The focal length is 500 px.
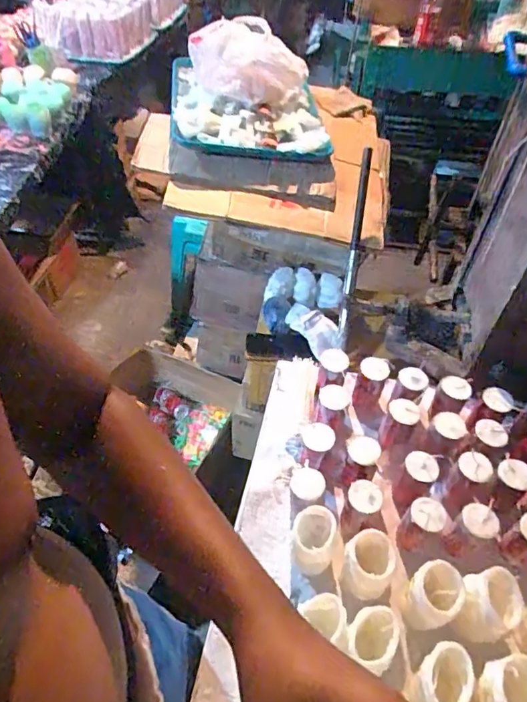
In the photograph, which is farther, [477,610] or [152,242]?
[152,242]

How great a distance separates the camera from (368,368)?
2.863 feet

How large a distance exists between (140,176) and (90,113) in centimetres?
42.5

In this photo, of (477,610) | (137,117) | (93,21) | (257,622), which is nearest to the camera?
(257,622)

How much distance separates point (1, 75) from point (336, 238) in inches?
53.59

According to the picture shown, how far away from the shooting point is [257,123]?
1.025m

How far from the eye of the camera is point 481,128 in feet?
5.490

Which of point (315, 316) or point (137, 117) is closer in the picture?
point (315, 316)

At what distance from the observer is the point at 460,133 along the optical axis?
1749 mm

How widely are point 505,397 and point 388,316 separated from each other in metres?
0.265

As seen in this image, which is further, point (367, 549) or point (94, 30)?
point (94, 30)

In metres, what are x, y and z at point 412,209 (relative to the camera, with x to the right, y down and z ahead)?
(0.553, -0.525, 1.840)

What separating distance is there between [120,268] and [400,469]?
163.7 cm

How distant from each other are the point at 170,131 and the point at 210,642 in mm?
919

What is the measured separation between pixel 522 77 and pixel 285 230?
0.860m

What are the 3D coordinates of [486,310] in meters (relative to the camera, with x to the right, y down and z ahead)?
(0.443, -0.080, 0.989)

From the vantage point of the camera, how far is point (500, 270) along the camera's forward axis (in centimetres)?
92.7

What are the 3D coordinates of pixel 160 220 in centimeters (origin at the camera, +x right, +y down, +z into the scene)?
(-41.7, -52.7, 201.2)

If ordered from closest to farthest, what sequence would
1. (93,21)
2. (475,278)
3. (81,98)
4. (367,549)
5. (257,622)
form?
1. (257,622)
2. (367,549)
3. (475,278)
4. (81,98)
5. (93,21)

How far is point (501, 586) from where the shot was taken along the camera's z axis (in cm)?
64.9

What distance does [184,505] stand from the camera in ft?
1.237

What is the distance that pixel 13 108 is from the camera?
5.064 ft

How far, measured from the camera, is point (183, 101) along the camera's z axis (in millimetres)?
1060
